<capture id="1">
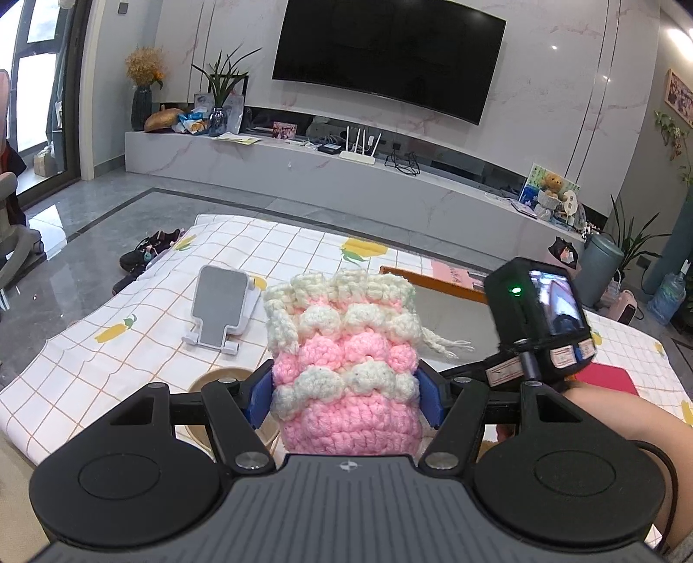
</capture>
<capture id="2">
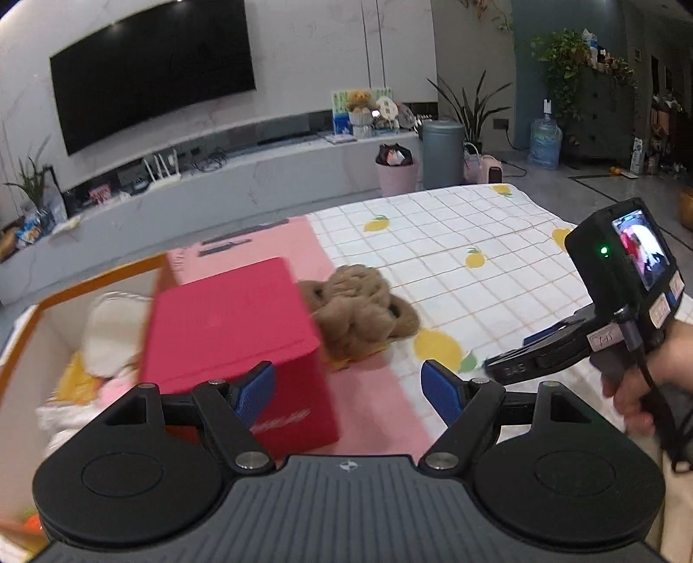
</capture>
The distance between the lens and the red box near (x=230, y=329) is 18.7 centimetres.
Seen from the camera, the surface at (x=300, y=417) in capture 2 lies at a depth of 19.8 centimetres.
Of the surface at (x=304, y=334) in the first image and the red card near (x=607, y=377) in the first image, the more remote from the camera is the red card near (x=607, y=377) in the first image.
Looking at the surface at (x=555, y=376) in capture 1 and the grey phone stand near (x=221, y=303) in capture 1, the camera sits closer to the surface at (x=555, y=376) in capture 1.
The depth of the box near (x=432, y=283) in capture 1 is 34.4 centimetres.
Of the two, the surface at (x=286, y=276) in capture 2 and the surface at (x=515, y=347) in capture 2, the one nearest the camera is the surface at (x=286, y=276) in capture 2.
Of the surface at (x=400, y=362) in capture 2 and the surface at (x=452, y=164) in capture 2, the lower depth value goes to the surface at (x=400, y=362) in capture 2.
